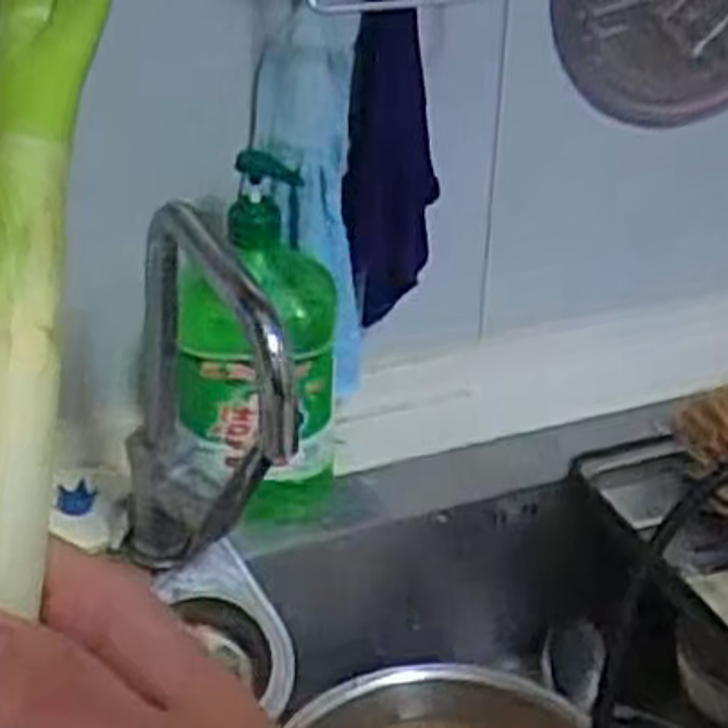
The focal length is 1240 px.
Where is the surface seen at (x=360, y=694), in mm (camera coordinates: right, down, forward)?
(-3, 273, 1042)

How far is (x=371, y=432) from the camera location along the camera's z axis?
1.16m

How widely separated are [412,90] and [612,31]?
219mm

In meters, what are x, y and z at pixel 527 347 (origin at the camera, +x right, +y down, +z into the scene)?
(0.162, -0.016, 1.225)

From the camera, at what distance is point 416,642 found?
43.13 inches

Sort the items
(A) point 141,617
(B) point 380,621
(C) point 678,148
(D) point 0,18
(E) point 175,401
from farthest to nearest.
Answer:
1. (C) point 678,148
2. (B) point 380,621
3. (E) point 175,401
4. (D) point 0,18
5. (A) point 141,617

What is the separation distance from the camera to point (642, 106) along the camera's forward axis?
3.801ft

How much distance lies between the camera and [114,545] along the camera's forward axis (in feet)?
3.29

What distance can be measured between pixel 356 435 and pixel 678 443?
0.982 feet

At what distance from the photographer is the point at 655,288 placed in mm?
1276

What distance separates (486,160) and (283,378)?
1.470 ft

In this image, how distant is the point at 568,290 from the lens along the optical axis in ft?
4.03

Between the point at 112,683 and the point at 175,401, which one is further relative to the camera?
the point at 175,401

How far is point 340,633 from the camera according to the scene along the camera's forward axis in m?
1.06

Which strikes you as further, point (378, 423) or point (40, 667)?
point (378, 423)

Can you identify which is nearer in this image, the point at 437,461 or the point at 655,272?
the point at 437,461

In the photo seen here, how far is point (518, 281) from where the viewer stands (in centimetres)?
119.0

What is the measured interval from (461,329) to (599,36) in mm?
296

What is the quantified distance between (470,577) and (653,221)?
0.41 meters

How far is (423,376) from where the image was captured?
3.842 ft

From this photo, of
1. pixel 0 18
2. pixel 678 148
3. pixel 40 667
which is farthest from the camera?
pixel 678 148

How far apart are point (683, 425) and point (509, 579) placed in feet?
0.73

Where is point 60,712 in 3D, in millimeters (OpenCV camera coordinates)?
(-53, 61, 223)
